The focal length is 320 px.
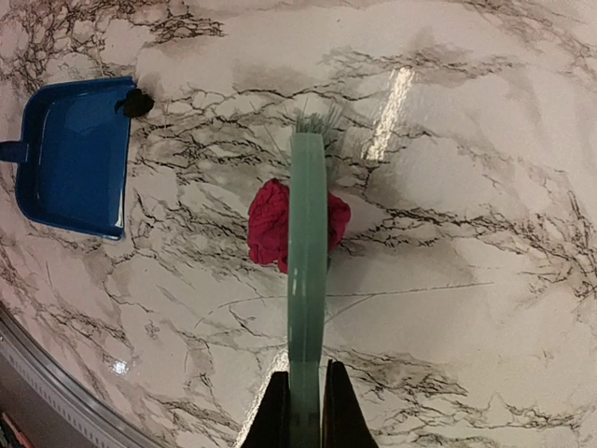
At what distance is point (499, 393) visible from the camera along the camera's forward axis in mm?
179

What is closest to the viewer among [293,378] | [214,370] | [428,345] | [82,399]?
[293,378]

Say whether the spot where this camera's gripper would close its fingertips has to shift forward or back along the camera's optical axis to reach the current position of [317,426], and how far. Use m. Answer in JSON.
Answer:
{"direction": "back", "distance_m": 0.028}

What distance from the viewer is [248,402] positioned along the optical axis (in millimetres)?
230

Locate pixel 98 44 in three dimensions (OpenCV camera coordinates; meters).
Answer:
(-0.172, -0.158, 0.222)

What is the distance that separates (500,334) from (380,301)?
90 mm

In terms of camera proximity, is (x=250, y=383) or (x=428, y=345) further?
(x=250, y=383)

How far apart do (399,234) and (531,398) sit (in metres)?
0.176

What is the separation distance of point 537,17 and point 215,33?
0.225 metres

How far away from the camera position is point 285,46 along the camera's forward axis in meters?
0.186

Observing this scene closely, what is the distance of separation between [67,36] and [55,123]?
97 mm

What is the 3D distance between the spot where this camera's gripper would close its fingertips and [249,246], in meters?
0.114

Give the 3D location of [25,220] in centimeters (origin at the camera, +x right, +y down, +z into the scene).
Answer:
(-29.8, -0.1, 27.7)

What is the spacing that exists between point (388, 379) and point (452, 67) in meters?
0.208

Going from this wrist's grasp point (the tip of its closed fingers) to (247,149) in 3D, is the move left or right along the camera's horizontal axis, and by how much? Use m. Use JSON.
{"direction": "left", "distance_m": 0.029}

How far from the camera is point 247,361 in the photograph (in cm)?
22.3

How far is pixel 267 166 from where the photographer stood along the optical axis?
19.9 cm

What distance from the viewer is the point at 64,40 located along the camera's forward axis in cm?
23.3

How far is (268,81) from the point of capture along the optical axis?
0.192m

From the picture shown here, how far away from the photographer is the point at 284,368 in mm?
216

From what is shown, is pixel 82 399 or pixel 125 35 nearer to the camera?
pixel 125 35

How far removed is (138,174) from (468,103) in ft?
0.766

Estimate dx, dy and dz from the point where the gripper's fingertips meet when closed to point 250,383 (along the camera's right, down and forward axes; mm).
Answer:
(-32, 73, 132)

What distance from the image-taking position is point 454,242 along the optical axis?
0.177 metres

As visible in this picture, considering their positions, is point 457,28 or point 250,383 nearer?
point 457,28

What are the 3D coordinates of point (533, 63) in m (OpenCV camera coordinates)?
(0.155, -0.100, 0.147)

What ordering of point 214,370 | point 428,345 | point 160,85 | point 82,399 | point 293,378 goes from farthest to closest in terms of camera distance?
point 82,399 > point 214,370 > point 160,85 > point 428,345 > point 293,378
